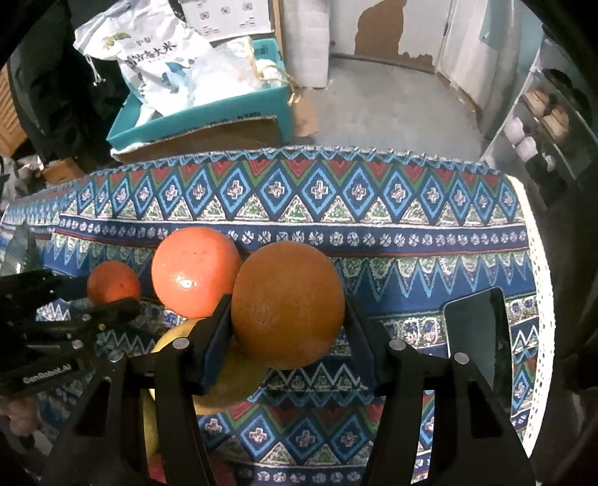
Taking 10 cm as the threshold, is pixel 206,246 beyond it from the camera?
Yes
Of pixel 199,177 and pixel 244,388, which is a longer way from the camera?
pixel 199,177
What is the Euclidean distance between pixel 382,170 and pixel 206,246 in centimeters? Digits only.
16.0
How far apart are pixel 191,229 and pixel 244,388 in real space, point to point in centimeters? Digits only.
10.8
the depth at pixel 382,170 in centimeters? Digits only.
18.9
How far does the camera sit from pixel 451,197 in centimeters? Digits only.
18.1
